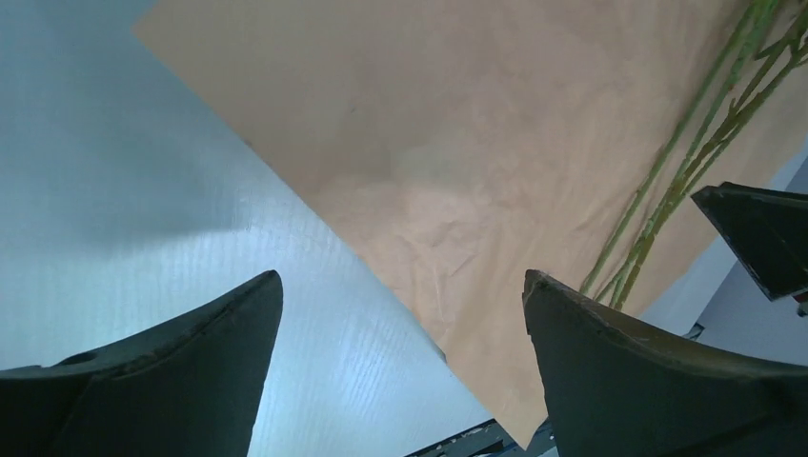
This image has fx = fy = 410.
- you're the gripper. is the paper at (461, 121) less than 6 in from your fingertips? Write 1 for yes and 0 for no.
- 1
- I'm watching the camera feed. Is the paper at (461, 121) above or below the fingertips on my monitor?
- above
